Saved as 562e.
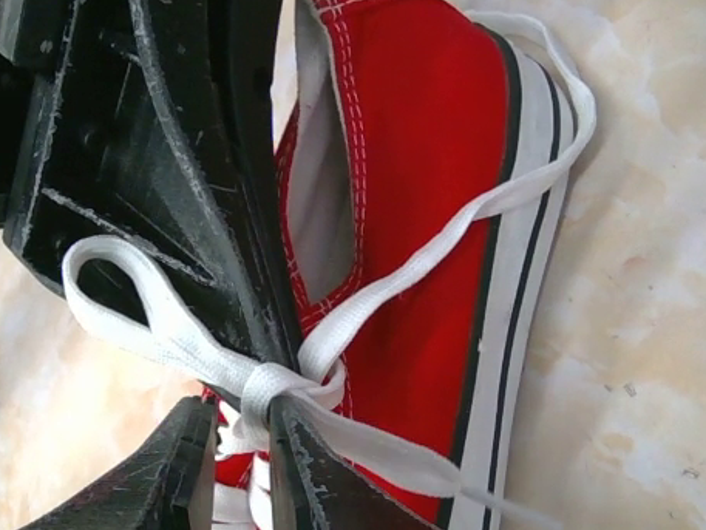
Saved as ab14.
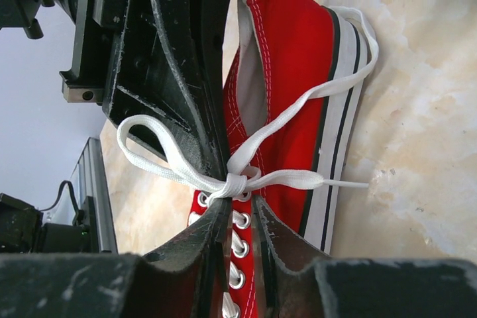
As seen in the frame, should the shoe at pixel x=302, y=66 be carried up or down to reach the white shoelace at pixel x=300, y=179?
Down.
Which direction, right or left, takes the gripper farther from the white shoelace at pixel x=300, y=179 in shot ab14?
Left.
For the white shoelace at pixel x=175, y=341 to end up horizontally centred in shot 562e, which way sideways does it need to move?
Right.
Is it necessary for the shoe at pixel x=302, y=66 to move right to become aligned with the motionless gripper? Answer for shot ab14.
No.
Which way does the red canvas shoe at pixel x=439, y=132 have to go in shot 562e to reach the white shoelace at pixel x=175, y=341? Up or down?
Down.
